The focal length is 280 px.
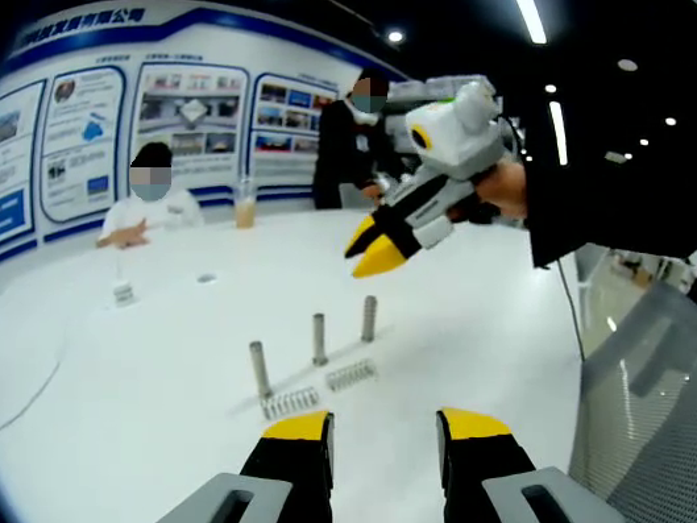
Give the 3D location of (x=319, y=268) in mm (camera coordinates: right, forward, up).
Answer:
(-61, 586, -13)

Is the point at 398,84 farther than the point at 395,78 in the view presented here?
No

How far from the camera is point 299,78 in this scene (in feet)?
7.37

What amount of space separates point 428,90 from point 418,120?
273.3 cm

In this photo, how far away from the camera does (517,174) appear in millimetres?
217

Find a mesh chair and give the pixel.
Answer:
[691,418]

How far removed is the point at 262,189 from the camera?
94.17 inches

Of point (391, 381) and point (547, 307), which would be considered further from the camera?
point (547, 307)

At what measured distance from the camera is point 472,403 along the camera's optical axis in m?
0.23

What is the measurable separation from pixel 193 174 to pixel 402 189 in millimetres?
2141

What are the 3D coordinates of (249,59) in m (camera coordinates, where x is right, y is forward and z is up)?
(-0.897, 1.830, 1.729)

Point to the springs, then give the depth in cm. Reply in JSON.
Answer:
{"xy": [294, 403], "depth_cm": 22.8}

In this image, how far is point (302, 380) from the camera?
263mm

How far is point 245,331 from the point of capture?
13.44 inches

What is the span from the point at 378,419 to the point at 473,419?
156 millimetres

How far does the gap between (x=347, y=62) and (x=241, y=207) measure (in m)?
2.61

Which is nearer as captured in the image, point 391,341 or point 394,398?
point 394,398

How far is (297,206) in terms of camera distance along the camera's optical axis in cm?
272.7

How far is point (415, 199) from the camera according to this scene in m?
0.27
